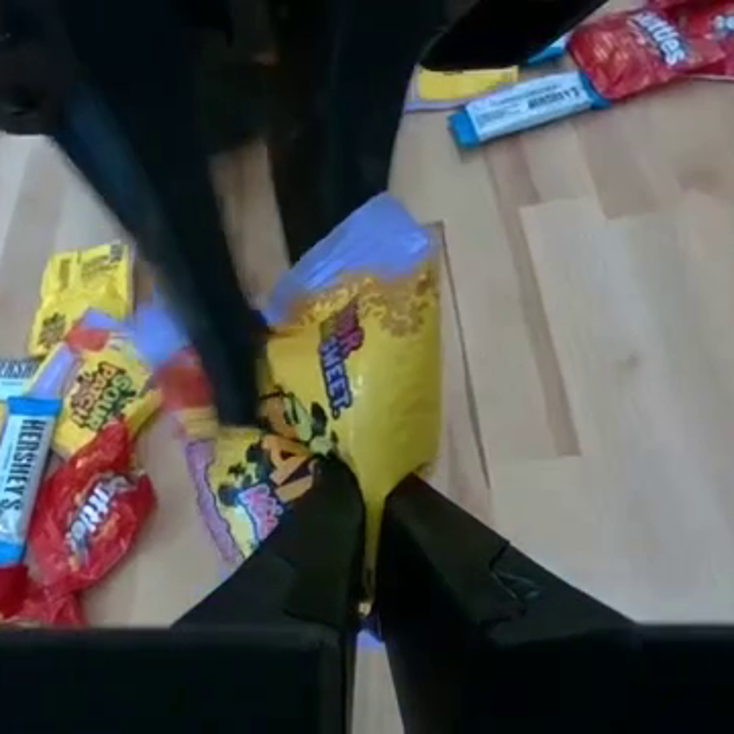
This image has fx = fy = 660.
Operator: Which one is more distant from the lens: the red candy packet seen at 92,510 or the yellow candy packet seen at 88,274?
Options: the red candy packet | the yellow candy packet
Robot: the yellow candy packet
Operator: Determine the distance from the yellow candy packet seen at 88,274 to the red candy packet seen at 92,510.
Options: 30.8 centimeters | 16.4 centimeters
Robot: 16.4 centimeters
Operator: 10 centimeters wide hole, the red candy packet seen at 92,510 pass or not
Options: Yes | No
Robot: Yes
